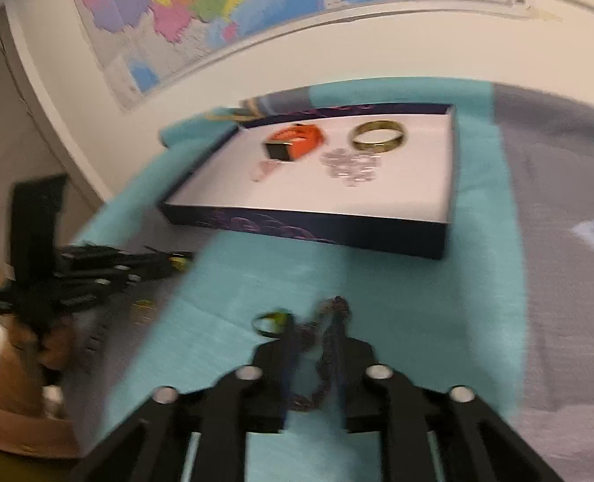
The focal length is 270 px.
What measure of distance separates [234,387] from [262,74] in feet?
1.492

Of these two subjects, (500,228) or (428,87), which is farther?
(428,87)

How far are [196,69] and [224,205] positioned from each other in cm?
35.7

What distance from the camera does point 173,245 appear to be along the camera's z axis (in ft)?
0.883

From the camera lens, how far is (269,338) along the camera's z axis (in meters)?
0.159

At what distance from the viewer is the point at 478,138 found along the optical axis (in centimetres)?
21.9

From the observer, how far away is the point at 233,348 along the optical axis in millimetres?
162

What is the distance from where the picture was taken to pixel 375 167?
0.237 m

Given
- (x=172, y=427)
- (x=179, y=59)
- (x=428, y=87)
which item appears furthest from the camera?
(x=179, y=59)

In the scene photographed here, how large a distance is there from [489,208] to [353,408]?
178 millimetres

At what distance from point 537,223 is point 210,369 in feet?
0.817

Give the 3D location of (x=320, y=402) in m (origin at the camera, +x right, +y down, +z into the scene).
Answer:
(0.011, 0.083, 0.121)

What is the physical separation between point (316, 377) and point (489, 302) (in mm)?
106

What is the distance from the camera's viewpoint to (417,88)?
0.927 ft

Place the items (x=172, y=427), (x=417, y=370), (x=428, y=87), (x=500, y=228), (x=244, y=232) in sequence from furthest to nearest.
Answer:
(x=428, y=87)
(x=244, y=232)
(x=500, y=228)
(x=417, y=370)
(x=172, y=427)

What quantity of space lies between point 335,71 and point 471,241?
31.2 centimetres

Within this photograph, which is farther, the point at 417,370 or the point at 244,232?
the point at 244,232

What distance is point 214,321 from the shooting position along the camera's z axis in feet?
0.597

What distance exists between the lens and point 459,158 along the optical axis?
211 millimetres

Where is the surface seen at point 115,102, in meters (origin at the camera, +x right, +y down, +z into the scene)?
(-0.558, -0.430, 0.613)

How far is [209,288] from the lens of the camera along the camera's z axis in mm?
207

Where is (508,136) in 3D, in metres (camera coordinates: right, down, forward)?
(0.217, -0.113, 0.205)

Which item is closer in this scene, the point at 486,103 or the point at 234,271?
the point at 234,271
